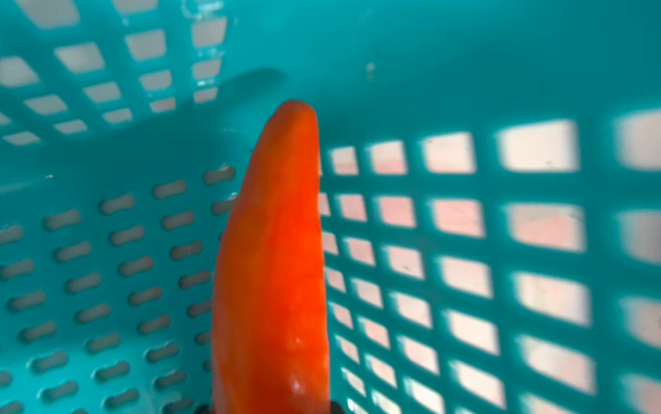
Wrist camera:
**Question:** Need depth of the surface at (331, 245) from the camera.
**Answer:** about 12.6 cm

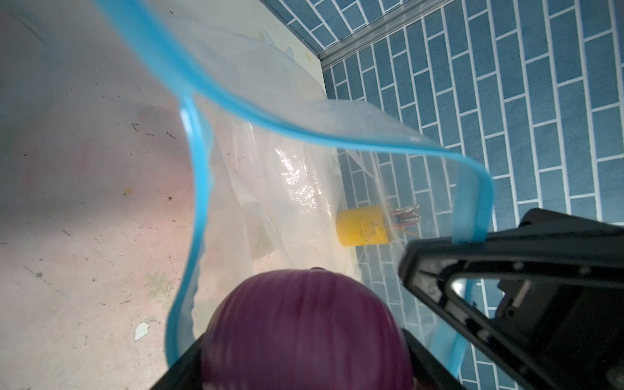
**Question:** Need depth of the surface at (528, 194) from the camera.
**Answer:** about 49.7 cm

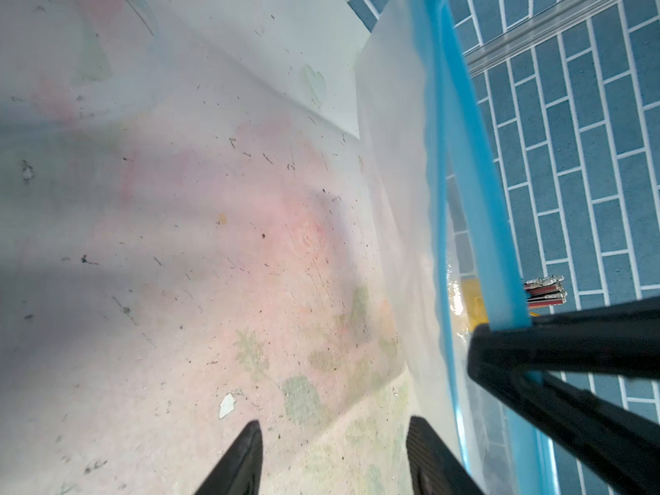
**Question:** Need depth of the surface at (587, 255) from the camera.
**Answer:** about 51.5 cm

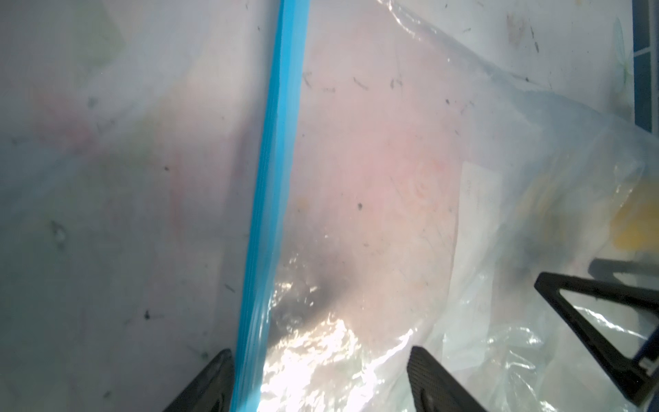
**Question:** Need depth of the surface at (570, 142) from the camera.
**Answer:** about 23.4 cm

